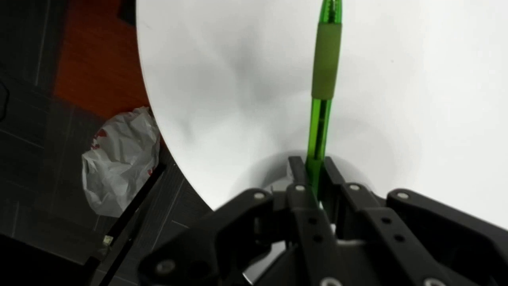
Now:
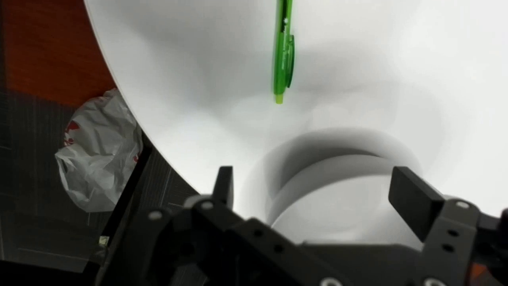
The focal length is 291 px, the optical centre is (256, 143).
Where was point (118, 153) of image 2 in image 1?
[135, 163]
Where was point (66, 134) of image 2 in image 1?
[94, 140]
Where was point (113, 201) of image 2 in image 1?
[122, 208]
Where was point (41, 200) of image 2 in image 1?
[57, 200]
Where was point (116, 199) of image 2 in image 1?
[125, 206]
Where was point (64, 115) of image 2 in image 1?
[96, 124]
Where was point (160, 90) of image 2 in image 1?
[177, 103]
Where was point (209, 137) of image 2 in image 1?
[209, 145]
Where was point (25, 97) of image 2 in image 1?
[66, 104]
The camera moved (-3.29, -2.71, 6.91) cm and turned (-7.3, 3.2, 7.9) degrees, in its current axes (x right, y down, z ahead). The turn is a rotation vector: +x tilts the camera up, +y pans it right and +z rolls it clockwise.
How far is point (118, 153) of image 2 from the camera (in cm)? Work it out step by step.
Match in image 1: (135, 163)
Lens distortion: small
Without the rotation = (135, 163) rotated by (7.3, -3.2, -7.9) degrees = (118, 144)
Disparity in y = 144 − 153 = -9 px, too small to triangulate
Depth ≈ 89.7 cm
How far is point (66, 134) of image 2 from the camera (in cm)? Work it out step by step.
Match in image 1: (94, 140)
Lens distortion: small
Without the rotation = (94, 140) rotated by (7.3, -3.2, -7.9) degrees = (70, 126)
Disparity in y = 126 − 134 = -8 px, too small to triangulate
Depth ≈ 84.3 cm
